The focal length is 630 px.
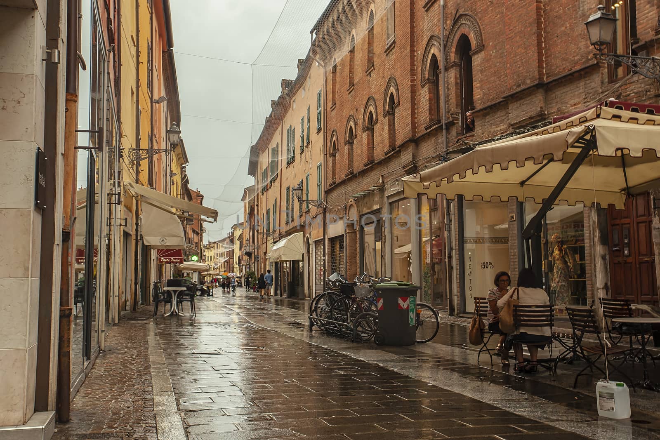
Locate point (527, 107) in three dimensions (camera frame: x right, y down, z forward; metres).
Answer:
(4.33, -2.46, 13.75)

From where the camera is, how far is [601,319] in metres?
10.7

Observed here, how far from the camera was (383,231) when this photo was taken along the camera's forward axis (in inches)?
880

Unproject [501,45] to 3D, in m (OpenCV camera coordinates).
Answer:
(4.09, -4.16, 15.02)

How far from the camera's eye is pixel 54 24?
4.61 metres

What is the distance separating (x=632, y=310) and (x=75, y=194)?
26.4ft

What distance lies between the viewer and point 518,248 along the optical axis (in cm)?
1438

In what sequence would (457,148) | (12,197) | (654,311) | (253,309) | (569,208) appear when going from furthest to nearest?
1. (253,309)
2. (457,148)
3. (569,208)
4. (654,311)
5. (12,197)

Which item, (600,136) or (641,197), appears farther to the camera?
(641,197)

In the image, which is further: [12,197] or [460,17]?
[460,17]

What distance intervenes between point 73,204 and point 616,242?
9838mm

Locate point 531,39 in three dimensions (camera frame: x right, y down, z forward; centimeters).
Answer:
(441, -393, 1372)

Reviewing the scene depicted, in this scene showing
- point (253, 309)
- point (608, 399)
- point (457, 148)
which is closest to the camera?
point (608, 399)

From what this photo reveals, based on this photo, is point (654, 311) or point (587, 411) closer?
point (587, 411)

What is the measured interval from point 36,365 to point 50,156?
1.48m

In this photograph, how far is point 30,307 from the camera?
13.7 feet

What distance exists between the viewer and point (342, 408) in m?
5.63

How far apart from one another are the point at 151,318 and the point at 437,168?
11218 mm

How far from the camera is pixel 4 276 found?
13.5 ft

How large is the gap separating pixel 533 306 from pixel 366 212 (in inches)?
671

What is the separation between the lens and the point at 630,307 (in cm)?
900

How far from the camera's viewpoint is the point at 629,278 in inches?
452

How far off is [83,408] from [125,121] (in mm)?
12477
